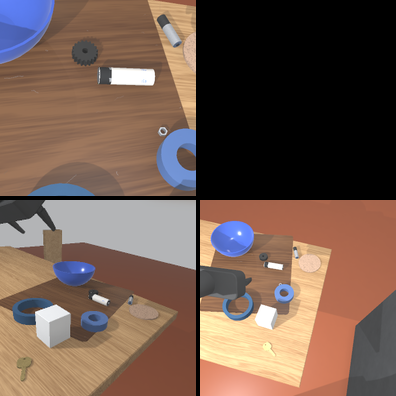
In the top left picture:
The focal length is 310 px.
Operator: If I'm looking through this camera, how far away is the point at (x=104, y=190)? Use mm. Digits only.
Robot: 329
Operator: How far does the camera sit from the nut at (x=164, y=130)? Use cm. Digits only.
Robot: 37
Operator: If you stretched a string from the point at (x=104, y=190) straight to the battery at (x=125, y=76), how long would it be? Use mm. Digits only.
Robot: 136
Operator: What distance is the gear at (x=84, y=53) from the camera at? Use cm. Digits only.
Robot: 39
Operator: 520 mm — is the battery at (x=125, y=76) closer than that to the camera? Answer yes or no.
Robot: Yes
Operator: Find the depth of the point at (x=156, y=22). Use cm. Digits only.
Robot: 45
